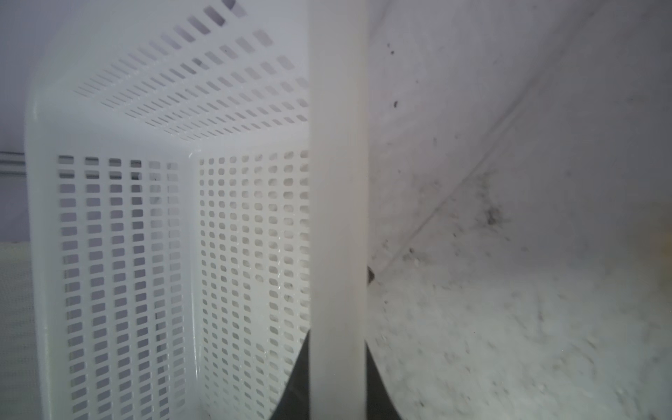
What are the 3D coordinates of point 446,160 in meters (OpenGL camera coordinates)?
(0.060, 0.021, -0.124)

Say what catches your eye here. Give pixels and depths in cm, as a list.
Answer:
- white perforated basket [145,218]: 19.4 cm

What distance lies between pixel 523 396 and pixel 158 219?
0.863 ft

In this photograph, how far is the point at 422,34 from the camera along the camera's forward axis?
0.128 metres

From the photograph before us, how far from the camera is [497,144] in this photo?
0.110 m

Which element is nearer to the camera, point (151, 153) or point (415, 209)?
point (415, 209)

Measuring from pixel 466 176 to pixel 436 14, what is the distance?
0.081 m

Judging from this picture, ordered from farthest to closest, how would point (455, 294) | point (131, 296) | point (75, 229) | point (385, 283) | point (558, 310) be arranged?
point (131, 296)
point (75, 229)
point (385, 283)
point (455, 294)
point (558, 310)

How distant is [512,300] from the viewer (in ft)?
0.356

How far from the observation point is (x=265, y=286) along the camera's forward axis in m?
0.187

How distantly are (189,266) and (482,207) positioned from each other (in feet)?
0.837

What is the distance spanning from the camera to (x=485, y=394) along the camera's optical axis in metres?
0.117

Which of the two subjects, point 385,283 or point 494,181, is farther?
point 385,283

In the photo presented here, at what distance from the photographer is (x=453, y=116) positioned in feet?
0.396

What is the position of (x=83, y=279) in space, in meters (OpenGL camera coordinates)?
(-0.189, -0.054, -0.179)

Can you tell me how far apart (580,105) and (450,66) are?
0.180 ft

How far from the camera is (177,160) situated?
0.668ft

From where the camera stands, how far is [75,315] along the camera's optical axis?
0.177m
